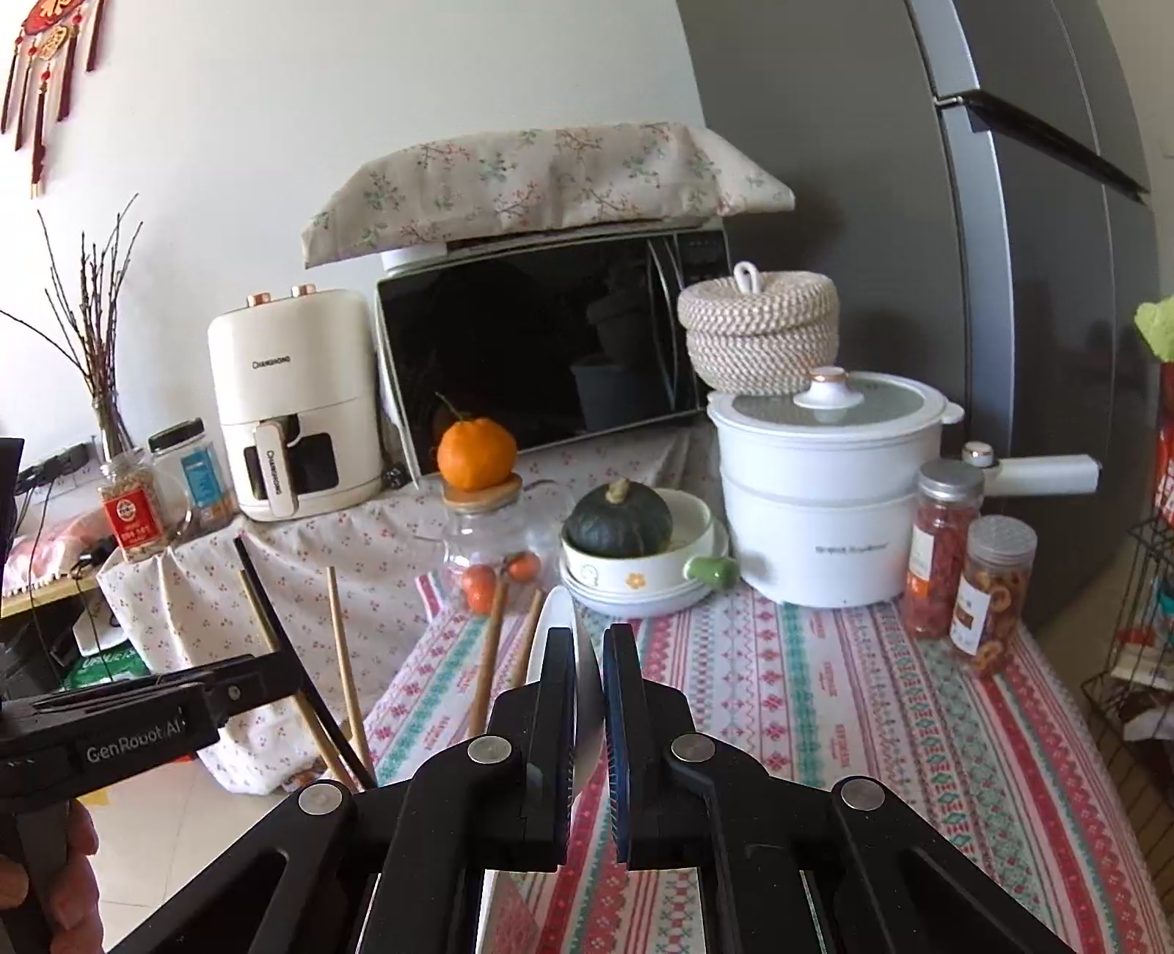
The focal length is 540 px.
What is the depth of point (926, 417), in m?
0.39
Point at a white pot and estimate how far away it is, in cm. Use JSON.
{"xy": [853, 439], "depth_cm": 38.3}
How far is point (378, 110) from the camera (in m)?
0.73
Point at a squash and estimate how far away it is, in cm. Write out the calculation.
Position in the image: (621, 521)
Edge pixels: (568, 518), (671, 518)
Apparent size = 671 - 568 = 103 px
Real size ≈ 10.1 cm
Depth = focal length · real size / apparent size = 540 · 10.1 / 103 = 53.0 cm
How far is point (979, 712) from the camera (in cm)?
30.6
